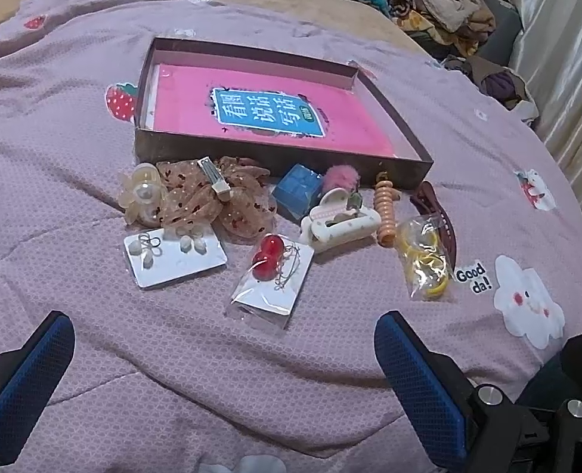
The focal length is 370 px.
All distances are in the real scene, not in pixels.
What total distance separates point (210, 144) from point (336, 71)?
308 mm

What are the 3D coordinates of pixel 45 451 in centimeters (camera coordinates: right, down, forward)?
(-12.8, 12.4, 14.4)

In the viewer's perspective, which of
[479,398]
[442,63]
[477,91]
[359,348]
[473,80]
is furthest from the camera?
[442,63]

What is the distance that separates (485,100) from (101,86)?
2.691ft

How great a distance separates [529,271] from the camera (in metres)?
0.384

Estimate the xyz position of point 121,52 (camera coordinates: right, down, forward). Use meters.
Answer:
(-0.216, -0.245, 0.405)

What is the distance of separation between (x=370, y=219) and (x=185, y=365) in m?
0.189

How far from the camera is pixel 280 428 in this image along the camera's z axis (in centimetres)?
20.6

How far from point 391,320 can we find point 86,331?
177 millimetres

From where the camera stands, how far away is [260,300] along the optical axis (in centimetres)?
24.0

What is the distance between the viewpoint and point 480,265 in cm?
35.6

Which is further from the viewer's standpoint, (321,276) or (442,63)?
(442,63)

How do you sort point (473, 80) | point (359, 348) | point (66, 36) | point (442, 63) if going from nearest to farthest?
point (359, 348)
point (66, 36)
point (473, 80)
point (442, 63)

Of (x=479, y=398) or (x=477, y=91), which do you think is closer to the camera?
(x=479, y=398)

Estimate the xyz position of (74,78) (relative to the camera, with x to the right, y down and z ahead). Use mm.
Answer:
(-242, -182, 338)

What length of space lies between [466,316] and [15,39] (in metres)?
0.631

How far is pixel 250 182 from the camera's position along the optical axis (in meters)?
0.281

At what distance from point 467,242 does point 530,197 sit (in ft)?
0.877

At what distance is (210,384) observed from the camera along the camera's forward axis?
7.90 inches

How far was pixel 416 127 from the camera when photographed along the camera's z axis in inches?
19.83

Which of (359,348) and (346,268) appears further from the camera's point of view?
(346,268)

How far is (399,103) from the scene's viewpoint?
21.39 inches

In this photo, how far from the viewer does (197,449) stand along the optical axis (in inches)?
7.46
